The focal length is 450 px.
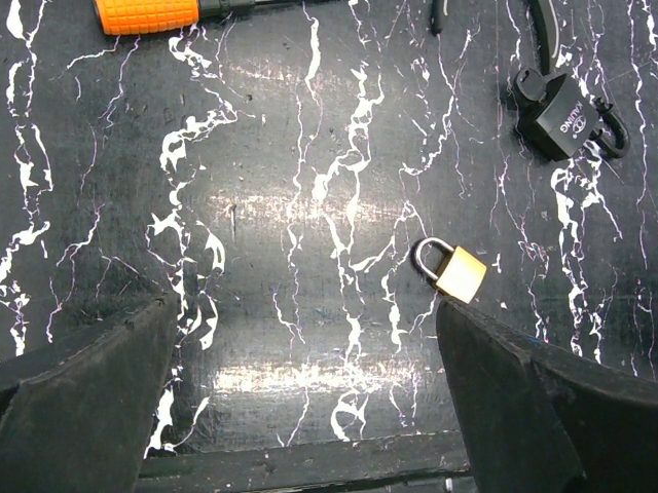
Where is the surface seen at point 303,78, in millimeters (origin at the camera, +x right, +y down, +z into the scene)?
(-19, -124, 329)

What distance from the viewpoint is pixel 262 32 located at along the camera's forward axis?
1.057ft

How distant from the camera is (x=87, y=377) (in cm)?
8.9

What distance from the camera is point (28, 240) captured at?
26.8cm

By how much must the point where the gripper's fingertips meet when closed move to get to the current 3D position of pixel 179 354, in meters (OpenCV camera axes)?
(-0.091, 0.053, 0.141)

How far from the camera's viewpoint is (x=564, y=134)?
1.200 ft

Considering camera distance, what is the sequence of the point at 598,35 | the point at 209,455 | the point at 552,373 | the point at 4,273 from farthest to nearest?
the point at 598,35, the point at 209,455, the point at 4,273, the point at 552,373

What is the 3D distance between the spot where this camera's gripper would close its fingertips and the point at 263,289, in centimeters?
16.5

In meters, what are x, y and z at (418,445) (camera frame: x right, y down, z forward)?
(0.068, 0.151, 0.339)

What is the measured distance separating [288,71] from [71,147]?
158 millimetres

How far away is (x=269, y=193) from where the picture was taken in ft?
1.035

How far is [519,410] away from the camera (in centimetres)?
9.2

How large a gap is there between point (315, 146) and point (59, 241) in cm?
18.4

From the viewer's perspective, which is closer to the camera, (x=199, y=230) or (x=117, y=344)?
(x=117, y=344)

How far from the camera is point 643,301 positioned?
1.346 feet

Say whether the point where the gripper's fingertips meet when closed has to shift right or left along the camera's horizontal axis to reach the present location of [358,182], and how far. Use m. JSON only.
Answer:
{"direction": "right", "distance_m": 0.030}

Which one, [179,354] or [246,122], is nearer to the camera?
[179,354]

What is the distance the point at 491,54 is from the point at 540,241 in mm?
163

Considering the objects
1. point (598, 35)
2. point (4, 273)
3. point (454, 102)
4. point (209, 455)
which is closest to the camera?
point (4, 273)

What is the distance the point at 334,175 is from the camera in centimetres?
33.1

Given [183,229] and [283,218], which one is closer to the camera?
[183,229]

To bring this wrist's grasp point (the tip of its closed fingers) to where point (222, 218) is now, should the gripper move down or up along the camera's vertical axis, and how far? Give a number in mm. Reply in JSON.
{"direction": "up", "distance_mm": 39}

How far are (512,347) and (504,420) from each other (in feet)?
0.055

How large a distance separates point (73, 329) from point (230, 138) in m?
0.162

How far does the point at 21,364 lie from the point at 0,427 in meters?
0.024

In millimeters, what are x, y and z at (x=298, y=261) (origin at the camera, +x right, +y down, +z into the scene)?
(-22, 11, 318)

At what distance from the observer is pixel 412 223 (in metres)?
0.347
